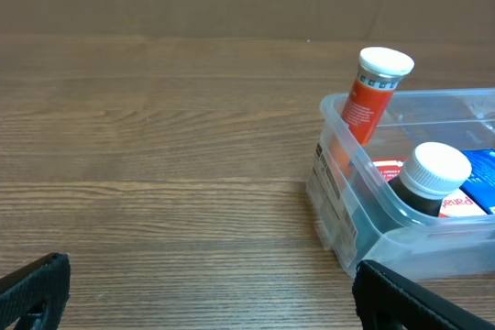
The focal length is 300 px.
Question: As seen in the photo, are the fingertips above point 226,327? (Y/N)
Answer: Y

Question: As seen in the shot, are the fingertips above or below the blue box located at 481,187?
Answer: Below

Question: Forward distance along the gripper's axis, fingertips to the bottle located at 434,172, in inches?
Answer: 3.0 in

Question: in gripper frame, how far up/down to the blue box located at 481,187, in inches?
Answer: Down: 2.4 in

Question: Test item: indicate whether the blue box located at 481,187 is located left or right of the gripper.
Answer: Right

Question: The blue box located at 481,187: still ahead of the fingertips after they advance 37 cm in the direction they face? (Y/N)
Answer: N

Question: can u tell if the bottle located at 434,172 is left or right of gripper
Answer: Right

